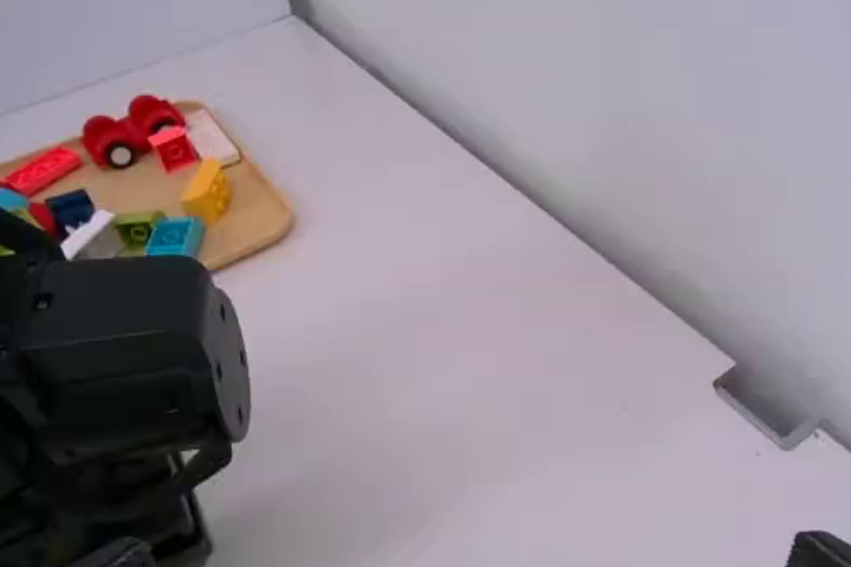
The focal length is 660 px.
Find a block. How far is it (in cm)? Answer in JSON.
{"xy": [177, 235], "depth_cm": 53.9}
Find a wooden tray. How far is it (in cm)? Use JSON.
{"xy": [259, 215], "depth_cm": 58.3}
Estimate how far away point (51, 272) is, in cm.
21.0
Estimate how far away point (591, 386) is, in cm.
45.2
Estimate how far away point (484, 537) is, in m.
0.386
